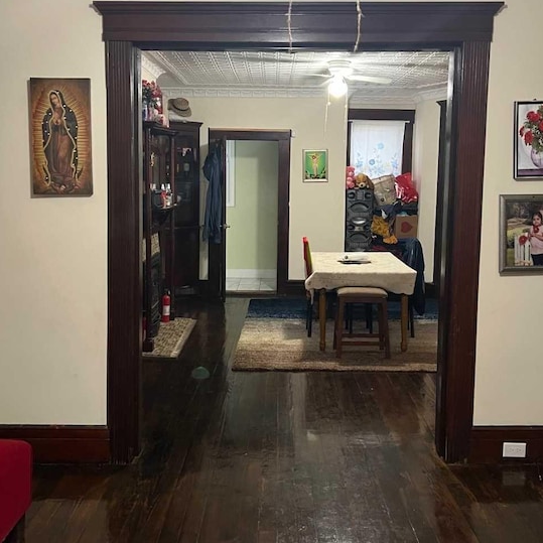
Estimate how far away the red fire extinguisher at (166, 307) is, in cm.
588.9
